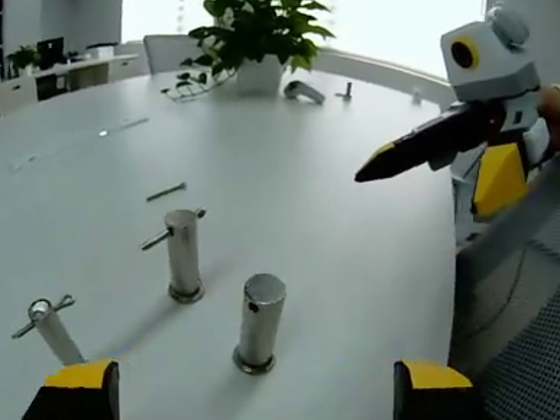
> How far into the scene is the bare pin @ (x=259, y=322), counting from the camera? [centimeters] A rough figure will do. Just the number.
14
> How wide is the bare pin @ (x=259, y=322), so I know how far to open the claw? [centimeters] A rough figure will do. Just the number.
2
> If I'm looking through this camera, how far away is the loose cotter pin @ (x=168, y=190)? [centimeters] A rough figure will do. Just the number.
33
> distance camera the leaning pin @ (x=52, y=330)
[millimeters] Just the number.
121
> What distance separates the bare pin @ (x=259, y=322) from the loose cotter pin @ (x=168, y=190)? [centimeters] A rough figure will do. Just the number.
23
